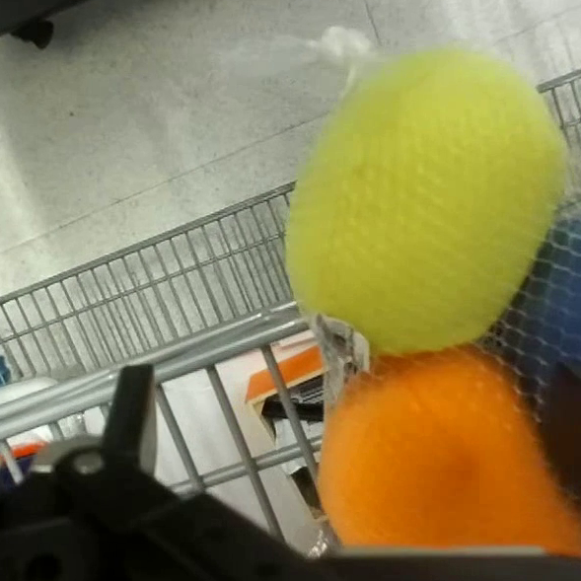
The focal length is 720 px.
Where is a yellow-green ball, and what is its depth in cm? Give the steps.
Position in the image: (430, 184)
Edge pixels: (360, 332), (494, 59)
Size in pixels = √((494 - 360)² + (332 - 59)²) = 304 px
Actual size ≈ 7.5 cm
Distance = focal length × actual size / size in pixels = 720 × 7.5 / 304 = 17.8 cm
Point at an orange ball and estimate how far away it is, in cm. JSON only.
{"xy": [435, 473], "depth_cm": 18.6}
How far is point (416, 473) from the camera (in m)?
0.19
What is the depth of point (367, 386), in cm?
19.7
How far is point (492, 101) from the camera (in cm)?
17.3
